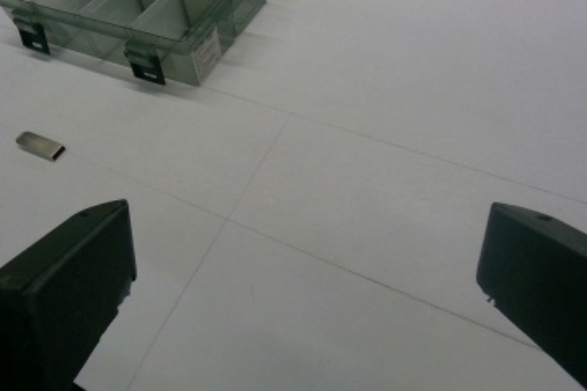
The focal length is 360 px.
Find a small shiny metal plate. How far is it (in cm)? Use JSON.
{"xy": [43, 147], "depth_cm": 24.9}
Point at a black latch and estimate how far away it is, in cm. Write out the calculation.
Pixel: (141, 52)
Edges: (135, 41), (153, 81)
Size in pixels = √((153 - 135)² + (81 - 41)²) = 44 px
Physical size ≈ 3.1 cm
Distance from the camera = focal length · physical size / size in pixels = 360 · 3.1 / 44 = 25.4 cm
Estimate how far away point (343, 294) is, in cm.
18.7
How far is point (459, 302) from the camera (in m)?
0.18
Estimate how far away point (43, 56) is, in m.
0.31
